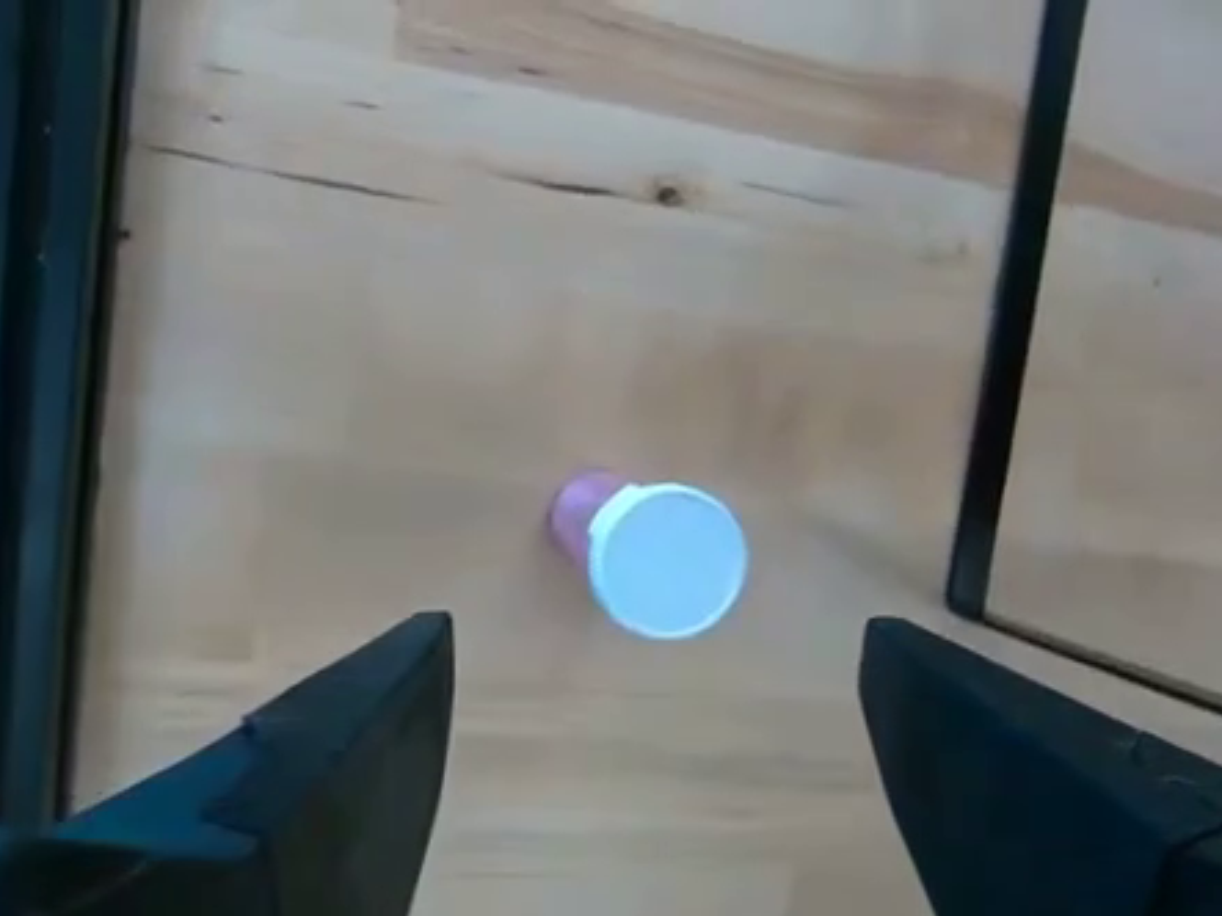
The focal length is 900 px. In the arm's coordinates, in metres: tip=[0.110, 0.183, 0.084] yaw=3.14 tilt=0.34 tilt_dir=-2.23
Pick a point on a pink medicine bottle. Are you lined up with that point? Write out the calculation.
Pink medicine bottle: at (655, 561)
Where the gripper would land: (601, 596)
Gap right in the image ≈ 0.009 m
Gap up in the image ≈ 0.006 m
Image right, in the arm's axes = (cos(yaw), sin(yaw)) = (cos(3.14), sin(3.14)) = (-1.000, 0.002)
Image up, in the arm's axes = (-sin(yaw), cos(yaw)) = (-0.002, -1.000)
Move = gap right × image right + gap up × image up = 0.009 × (-1.000, 0.002) + 0.006 × (-0.002, -1.000) = (-0.009, -0.006) m
Target = tip + move = (0.110, 0.183) + (-0.009, -0.006) = (0.101, 0.177) m
Distance to move = √((-0.009)² + (-0.006)²) = 0.011 m
Lined up (within 0.02 m)? 0.011 < 0.02, so yes
